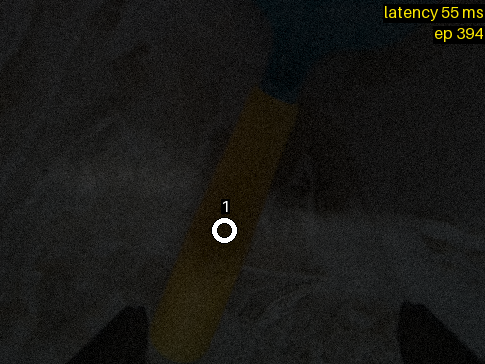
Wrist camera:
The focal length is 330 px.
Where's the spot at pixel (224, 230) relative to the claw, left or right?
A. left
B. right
A. left

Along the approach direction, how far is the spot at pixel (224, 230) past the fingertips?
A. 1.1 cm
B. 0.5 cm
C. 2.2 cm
C. 2.2 cm

